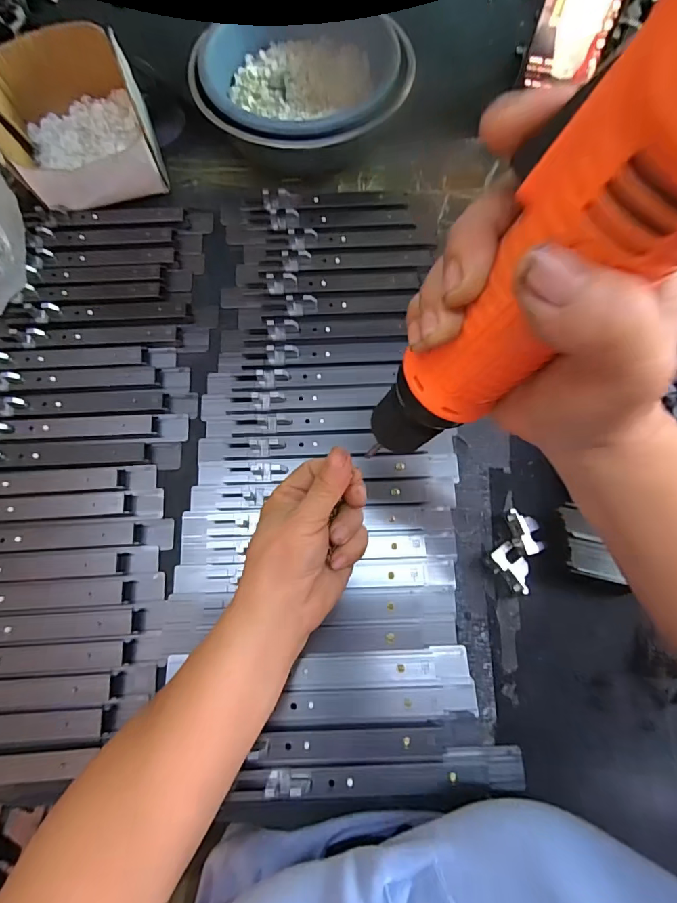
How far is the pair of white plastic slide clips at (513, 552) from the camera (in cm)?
34.3
